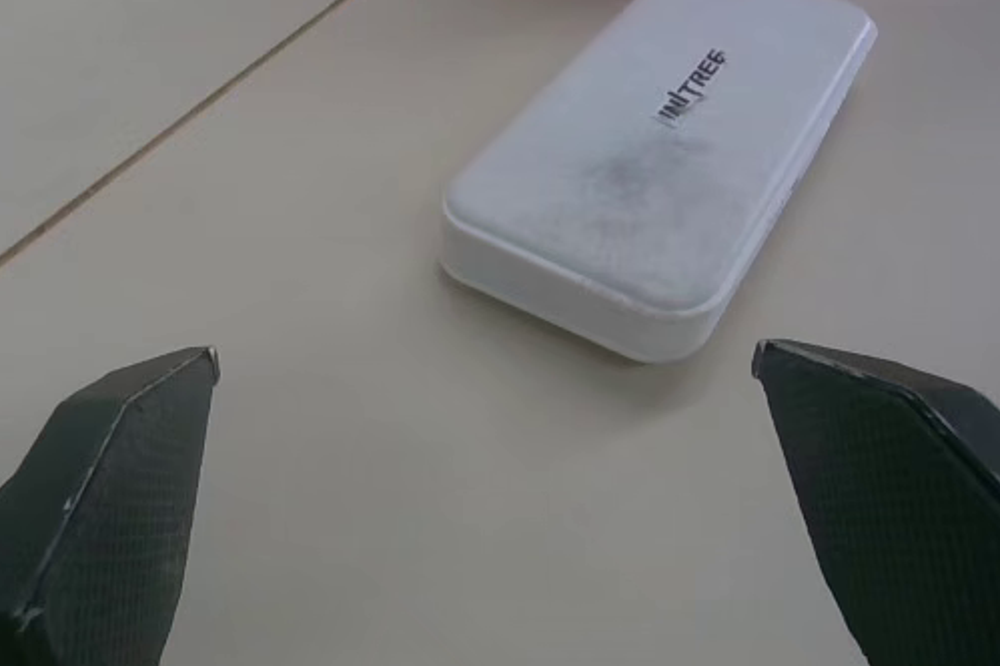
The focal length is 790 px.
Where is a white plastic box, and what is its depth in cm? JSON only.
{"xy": [620, 211], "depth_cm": 18.6}
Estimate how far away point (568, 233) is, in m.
0.18
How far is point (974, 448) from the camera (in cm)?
6.6
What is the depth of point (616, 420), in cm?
17.7
